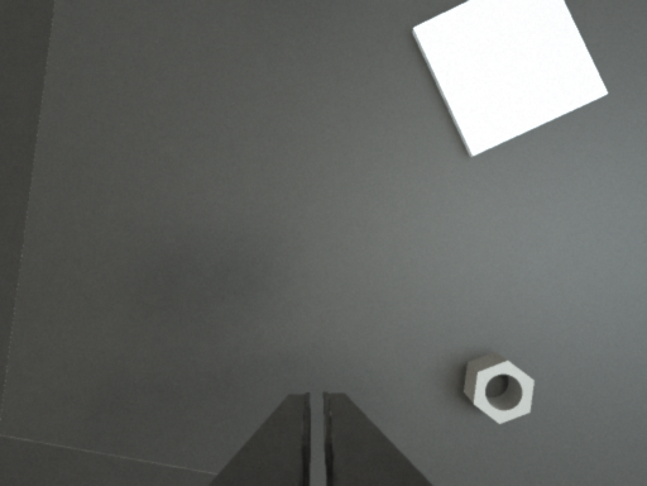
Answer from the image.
Estimate the camera's range to the nut at pixel <507, 400>. 0.170 meters or so.
Camera distance of the tile at pixel <507, 67>? Around 0.173 meters.
Depth estimate for point <493, 449>, please. I'd say 0.177 meters.
Please tell me the depth of point <221, 438> as seen from the camera. Its depth is about 0.185 meters.
